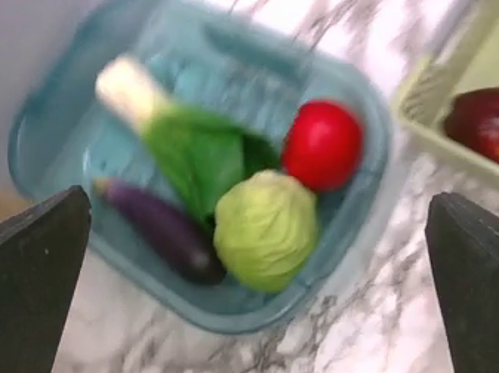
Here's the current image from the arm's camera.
Do I correct left or right to get aligned with the tomato at (322, 144)?
Right
Do I correct left or right to get aligned with the eggplant at (163, 225)?
Left
Do I correct left or right to get aligned with the leafy vegetable at (178, 136)?
Left
Along the approach axis only, how far from the fingertips to the tomato at (322, 144) (millimeters)?
227 millimetres
Fingertips to the cabbage at (267, 228), what's the distance (millimeters)?
304 millimetres
